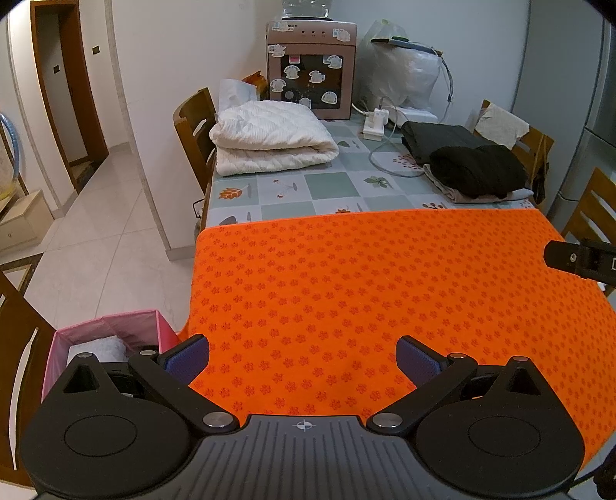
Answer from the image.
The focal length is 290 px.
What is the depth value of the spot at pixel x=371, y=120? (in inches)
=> 30.6 in.
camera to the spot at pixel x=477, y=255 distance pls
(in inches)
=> 17.3 in.
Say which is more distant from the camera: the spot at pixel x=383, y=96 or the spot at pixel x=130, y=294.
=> The spot at pixel x=130, y=294.
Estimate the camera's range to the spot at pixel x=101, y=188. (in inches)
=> 88.1 in.
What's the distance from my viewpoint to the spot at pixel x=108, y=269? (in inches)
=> 59.3 in.
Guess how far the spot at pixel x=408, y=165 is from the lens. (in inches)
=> 26.0 in.
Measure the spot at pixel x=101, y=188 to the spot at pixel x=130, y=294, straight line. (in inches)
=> 63.8 in.
